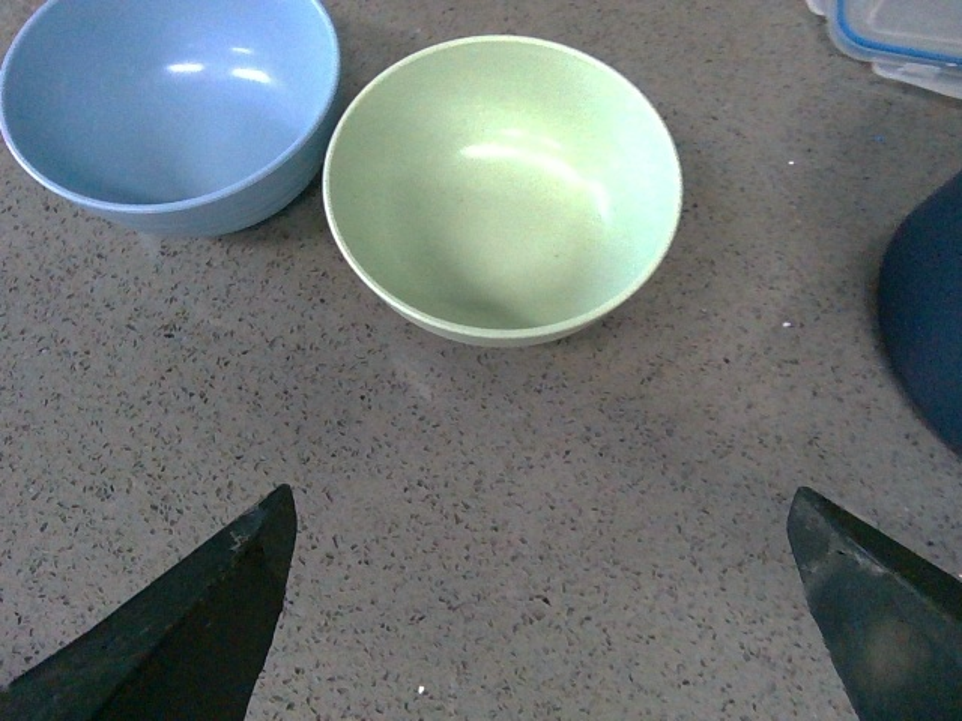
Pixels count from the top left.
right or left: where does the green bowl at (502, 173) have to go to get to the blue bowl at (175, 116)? left
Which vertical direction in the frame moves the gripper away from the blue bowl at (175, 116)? down
